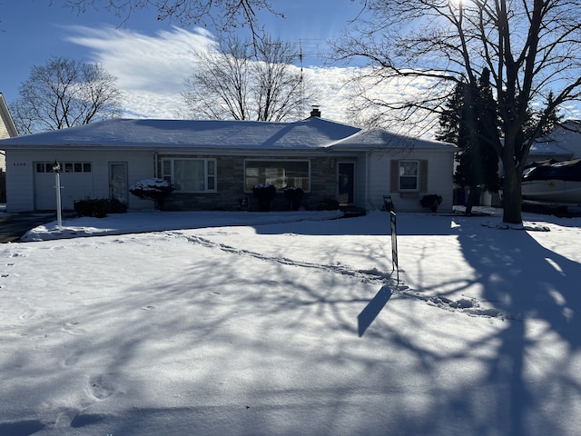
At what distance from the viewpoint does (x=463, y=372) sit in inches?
129

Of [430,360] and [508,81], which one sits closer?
[430,360]

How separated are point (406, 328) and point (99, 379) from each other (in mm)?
2683

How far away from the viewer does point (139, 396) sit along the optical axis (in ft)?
9.32

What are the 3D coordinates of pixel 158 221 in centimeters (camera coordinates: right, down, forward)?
(-410, 10, 1382)

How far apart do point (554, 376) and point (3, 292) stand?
5.71 m

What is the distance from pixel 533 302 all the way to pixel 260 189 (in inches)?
518

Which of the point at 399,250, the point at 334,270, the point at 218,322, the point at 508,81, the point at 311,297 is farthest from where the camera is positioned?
the point at 508,81

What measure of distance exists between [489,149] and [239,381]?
1864 centimetres

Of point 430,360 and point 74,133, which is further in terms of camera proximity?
point 74,133

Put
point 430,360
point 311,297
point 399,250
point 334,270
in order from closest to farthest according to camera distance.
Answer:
point 430,360, point 311,297, point 334,270, point 399,250

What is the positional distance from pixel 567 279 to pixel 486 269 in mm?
1121

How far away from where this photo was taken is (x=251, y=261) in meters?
7.55

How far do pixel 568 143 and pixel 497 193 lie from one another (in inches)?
452

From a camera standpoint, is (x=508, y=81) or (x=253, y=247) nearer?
(x=253, y=247)

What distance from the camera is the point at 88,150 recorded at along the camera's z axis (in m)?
17.2

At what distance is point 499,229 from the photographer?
13.4 m

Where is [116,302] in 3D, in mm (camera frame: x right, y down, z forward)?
(-1906, 930, 4875)

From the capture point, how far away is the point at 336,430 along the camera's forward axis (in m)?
2.56

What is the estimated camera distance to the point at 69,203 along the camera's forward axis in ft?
58.0

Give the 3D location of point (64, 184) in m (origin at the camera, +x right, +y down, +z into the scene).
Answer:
(-8.92, -1.30, 17.52)

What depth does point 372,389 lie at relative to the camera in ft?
9.90

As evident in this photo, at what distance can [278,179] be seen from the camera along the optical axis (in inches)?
728
